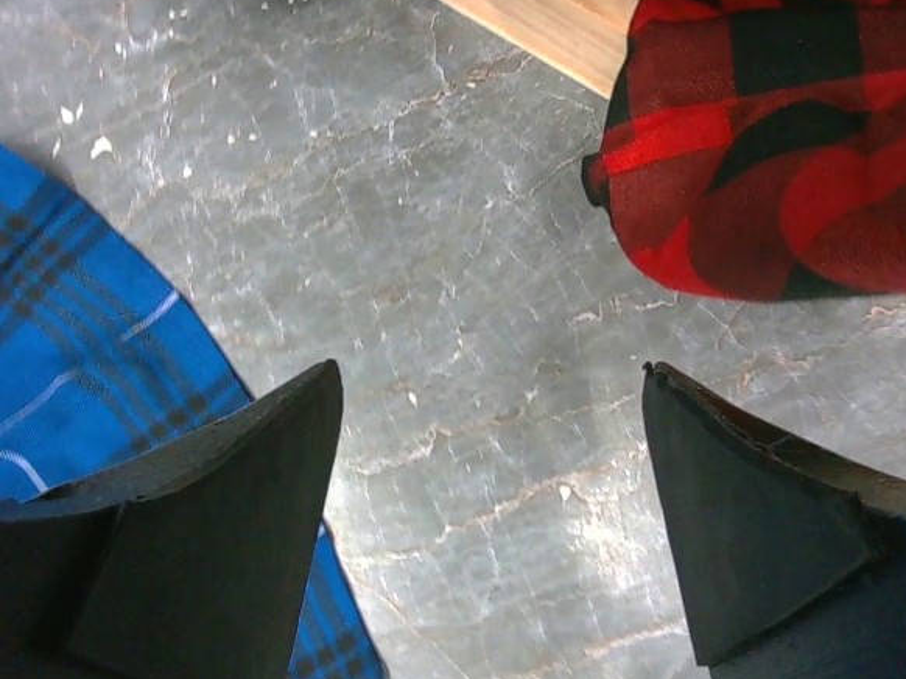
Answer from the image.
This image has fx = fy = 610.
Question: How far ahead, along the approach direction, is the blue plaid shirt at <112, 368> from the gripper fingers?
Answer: 7.3 cm

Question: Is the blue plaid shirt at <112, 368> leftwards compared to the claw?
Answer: yes

